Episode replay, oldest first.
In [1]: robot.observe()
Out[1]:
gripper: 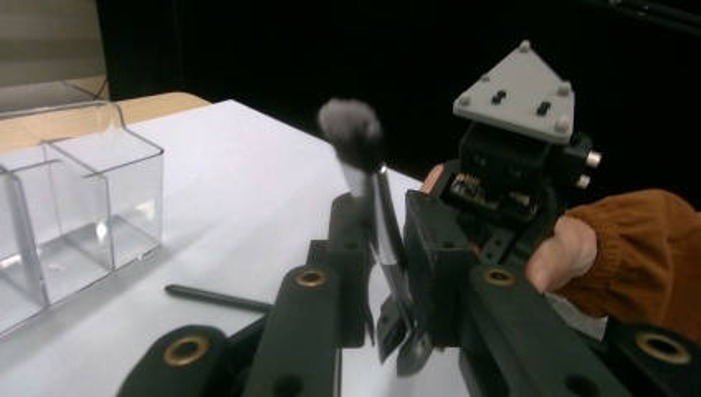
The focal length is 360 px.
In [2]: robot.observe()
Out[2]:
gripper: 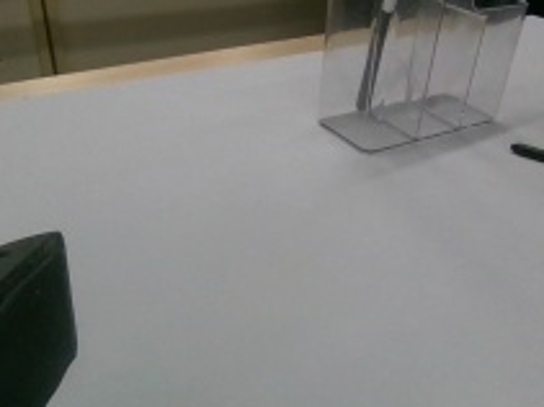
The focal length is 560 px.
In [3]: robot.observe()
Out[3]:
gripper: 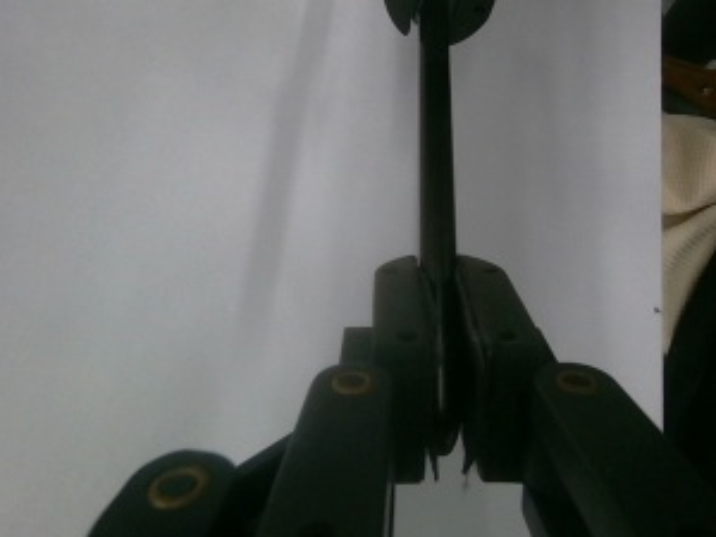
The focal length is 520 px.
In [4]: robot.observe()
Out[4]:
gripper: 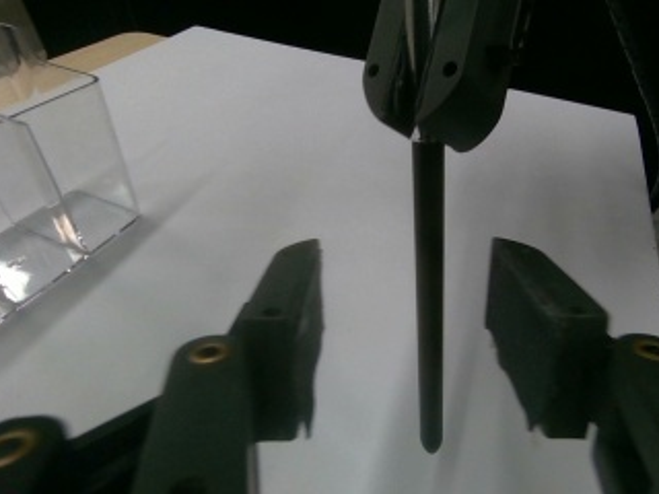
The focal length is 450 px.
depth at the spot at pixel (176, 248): 26.3 centimeters
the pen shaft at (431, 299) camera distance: 11.7 centimeters
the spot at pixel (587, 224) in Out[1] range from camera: 25.7 centimeters
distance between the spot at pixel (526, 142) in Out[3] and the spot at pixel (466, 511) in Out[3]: 12.2 centimeters
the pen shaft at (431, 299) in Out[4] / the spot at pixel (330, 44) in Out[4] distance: 100.6 centimeters
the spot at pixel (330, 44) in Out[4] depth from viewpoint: 100.6 centimeters
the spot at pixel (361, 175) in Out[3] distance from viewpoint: 16.5 centimeters
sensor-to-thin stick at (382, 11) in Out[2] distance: 31.6 centimeters
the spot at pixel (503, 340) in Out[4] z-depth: 8.9 centimeters
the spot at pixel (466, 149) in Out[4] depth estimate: 10.2 centimeters
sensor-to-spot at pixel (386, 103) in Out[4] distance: 9.7 centimeters
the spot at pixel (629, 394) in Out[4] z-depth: 5.7 centimeters
